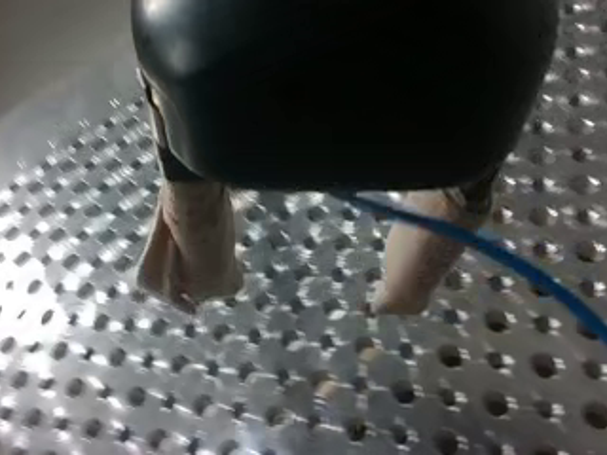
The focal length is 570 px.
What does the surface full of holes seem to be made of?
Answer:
It seems to be made of shiny metal.
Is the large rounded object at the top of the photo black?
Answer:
Yes, the large rounded object at the top is black.
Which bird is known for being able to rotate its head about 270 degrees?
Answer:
The owl.
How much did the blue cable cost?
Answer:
Can't tell from the photo.
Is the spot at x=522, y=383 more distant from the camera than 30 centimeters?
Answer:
No
